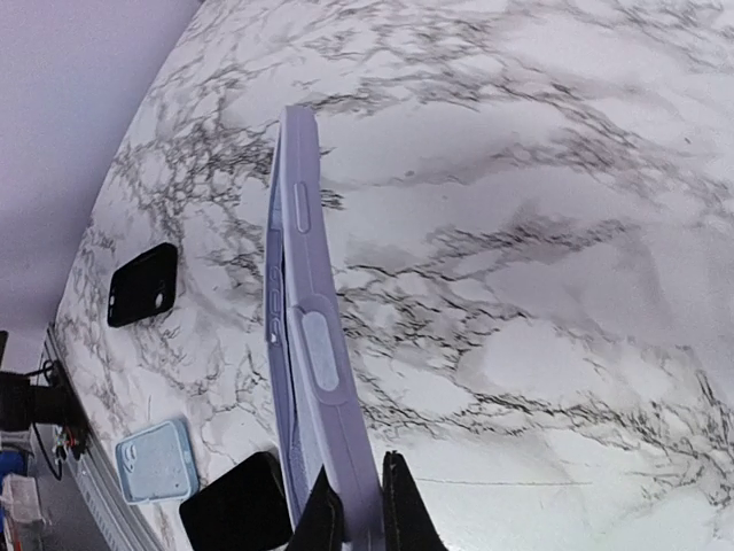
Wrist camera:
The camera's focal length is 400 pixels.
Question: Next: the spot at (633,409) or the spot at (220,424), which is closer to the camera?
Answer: spot at (633,409)

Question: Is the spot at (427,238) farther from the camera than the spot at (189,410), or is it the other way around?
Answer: spot at (189,410)

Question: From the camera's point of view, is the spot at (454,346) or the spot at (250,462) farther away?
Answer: spot at (250,462)

